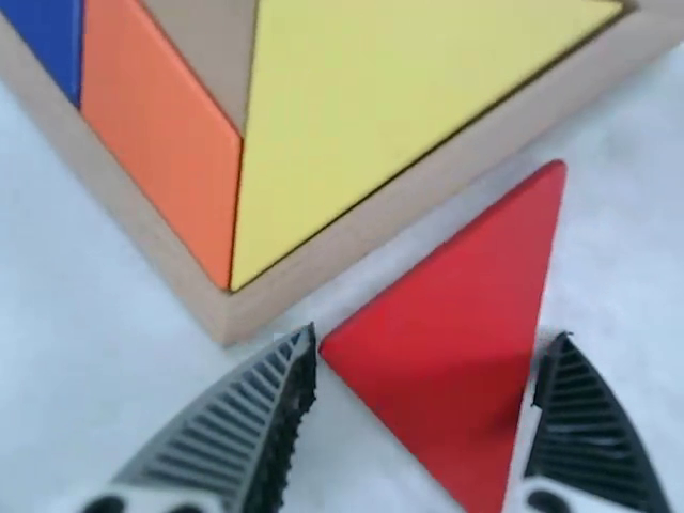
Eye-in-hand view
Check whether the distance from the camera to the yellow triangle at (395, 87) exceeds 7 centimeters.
Yep.
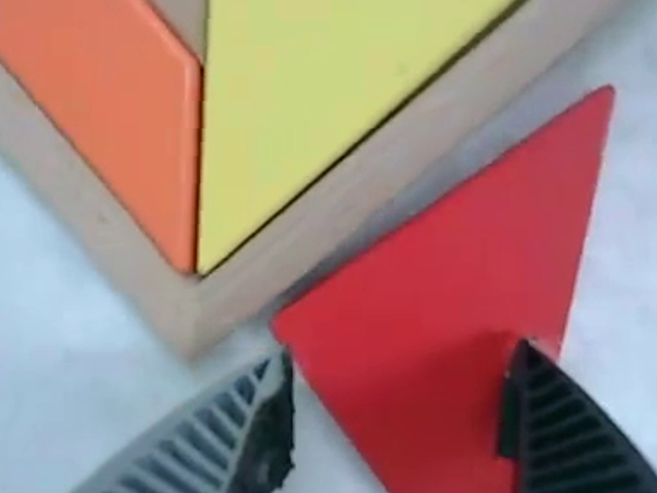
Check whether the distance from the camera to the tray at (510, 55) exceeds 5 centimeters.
Yep.
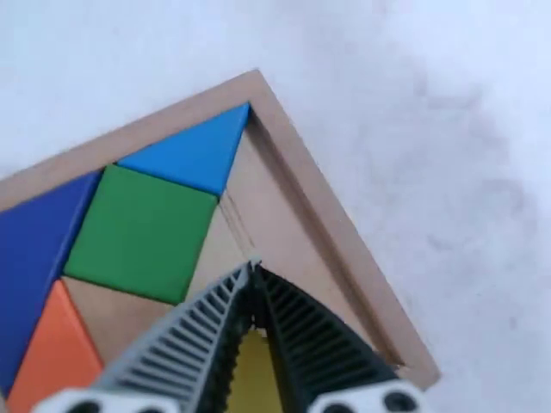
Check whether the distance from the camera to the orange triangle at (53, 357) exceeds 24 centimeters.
Nope.
